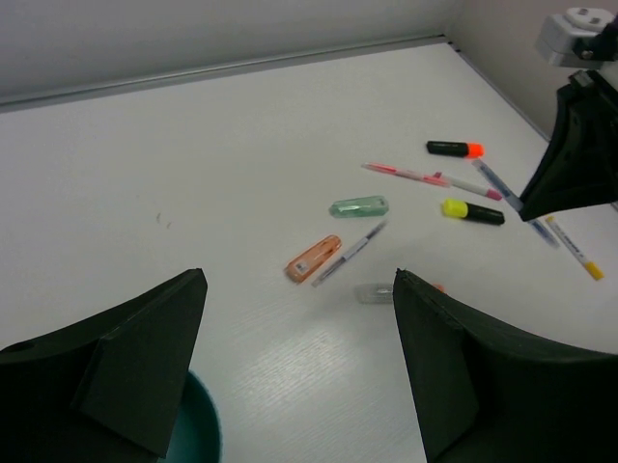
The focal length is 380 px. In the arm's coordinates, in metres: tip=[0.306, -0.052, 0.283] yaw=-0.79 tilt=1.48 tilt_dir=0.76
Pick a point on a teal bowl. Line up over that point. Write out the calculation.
Teal bowl: at (196, 434)
Spot straight below the gripper: (246, 406)
Error right in the image ≈ -0.042 m
Error up in the image ≈ -0.031 m
Image right, in the arm's axes = (cos(yaw), sin(yaw)) = (cos(-0.79), sin(-0.79)) = (0.704, -0.710)
Image up, in the arm's axes = (-sin(yaw), cos(yaw)) = (0.710, 0.704)
Move = error right × image right + error up × image up = -0.042 × (0.704, -0.710) + (-0.031) × (0.710, 0.704) = (-0.052, 0.008) m
Target = tip + move = (0.306, -0.052) + (-0.052, 0.008) = (0.254, -0.044) m
Length of the move = √((-0.052)² + 0.008²) = 0.053 m
Lined up before moving (within 0.02 m)? 0.053 ≥ 0.02, so no
